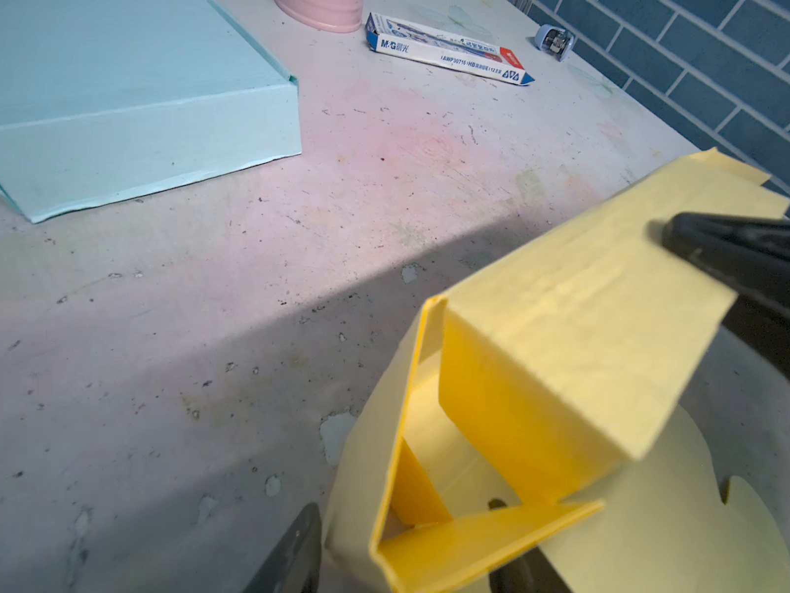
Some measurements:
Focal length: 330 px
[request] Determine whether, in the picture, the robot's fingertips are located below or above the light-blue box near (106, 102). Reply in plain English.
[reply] The robot's fingertips appear below the light-blue box near (106, 102) in the picture.
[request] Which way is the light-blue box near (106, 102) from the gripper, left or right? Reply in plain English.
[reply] To bring the tool in line with the light-blue box, nudge it left.
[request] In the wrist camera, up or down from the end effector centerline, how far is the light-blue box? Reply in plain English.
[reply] The up/down offset of the light-blue box from the tool axis, in the end effector's frame, is 10.5 centimeters up.
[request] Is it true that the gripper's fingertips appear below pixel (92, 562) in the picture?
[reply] No.
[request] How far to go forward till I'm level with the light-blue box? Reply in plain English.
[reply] The remaining forward travel before the fingers are even with the light-blue box is 12.4 centimeters.
